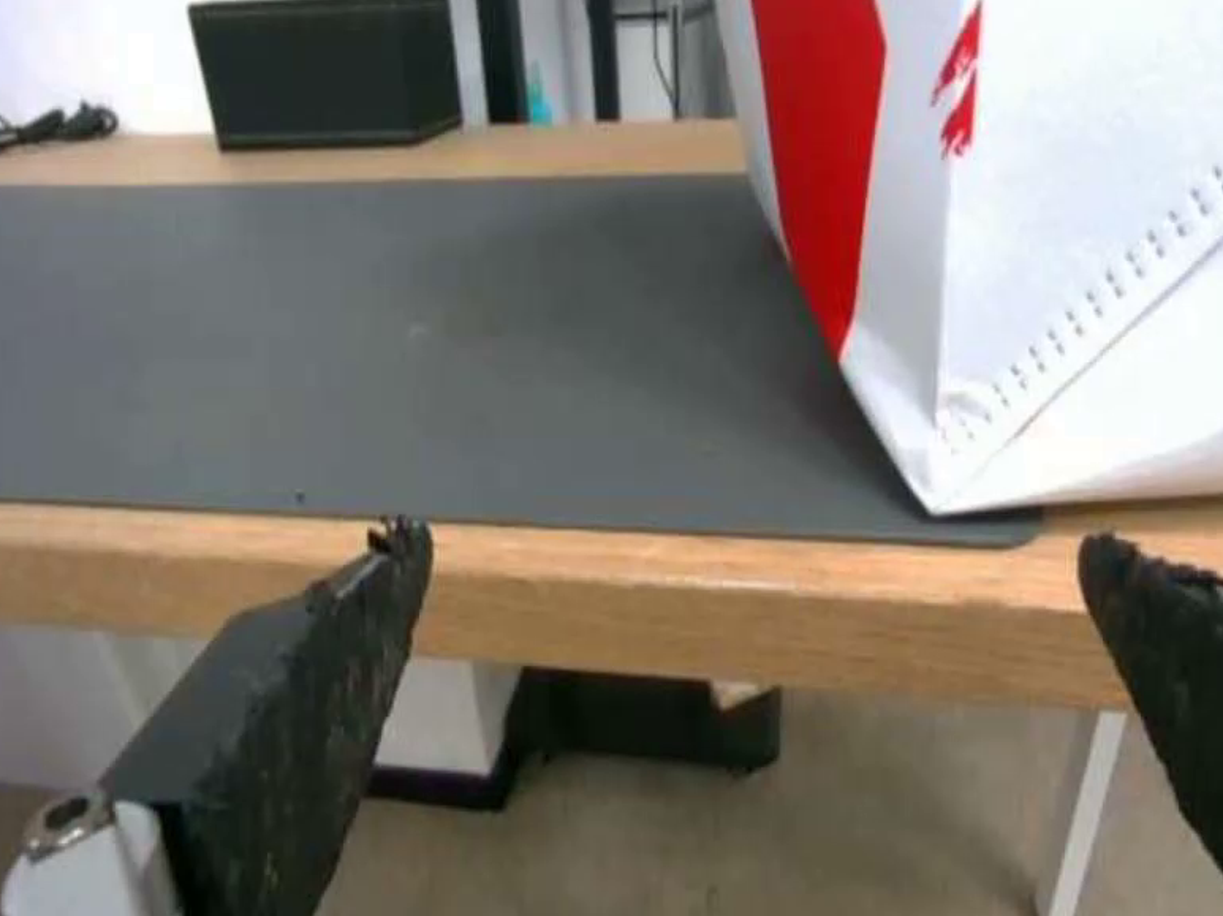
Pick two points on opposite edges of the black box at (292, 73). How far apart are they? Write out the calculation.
Actual size ≈ 23.1 cm
Opposite edges: (204, 78), (454, 65)
Size in the image = √((454 − 204)² + (78 − 65)²) = 250 px
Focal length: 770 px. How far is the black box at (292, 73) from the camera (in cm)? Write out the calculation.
Depth = focal length × actual size ÷ size in the image = 770 × 23.1 ÷ 250 = 71.1 cm
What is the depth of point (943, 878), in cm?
110.1
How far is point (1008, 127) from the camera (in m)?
0.192
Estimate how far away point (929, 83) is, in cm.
19.0
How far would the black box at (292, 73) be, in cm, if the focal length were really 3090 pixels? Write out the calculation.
Depth = focal length × actual size ÷ size in the image = 3090 × 23.1 ÷ 250 = 285.5 cm
